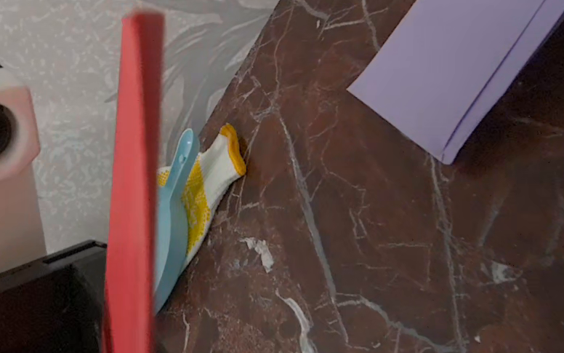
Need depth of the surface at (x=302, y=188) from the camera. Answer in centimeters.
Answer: 43.2
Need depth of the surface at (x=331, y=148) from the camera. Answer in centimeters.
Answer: 42.3
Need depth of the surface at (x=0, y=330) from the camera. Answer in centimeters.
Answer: 15.2
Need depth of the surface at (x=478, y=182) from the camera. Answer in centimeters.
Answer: 32.5
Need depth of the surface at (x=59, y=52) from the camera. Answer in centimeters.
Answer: 55.1
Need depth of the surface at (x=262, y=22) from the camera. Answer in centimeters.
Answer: 63.7
